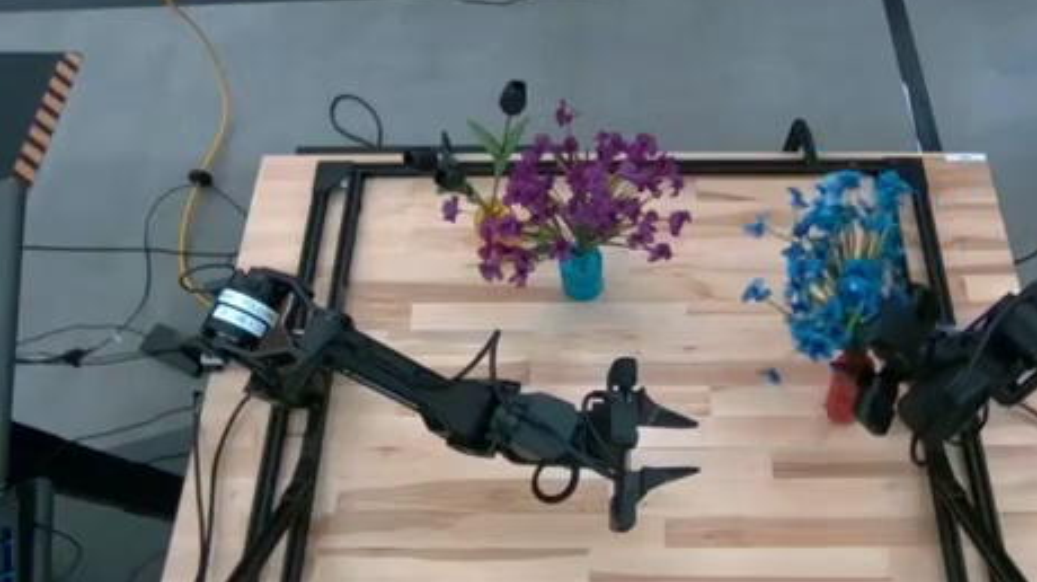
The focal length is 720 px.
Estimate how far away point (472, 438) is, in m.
0.75
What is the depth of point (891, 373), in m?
0.80
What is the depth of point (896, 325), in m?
0.76
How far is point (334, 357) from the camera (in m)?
0.67
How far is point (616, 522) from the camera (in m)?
0.73
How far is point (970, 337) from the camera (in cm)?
70.0
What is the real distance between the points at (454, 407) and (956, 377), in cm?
49.3
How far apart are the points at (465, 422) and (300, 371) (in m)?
0.28
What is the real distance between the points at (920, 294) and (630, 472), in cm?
38.7
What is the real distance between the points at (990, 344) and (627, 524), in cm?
40.7
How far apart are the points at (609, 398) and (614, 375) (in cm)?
7.4
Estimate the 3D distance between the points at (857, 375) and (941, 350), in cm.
9.5
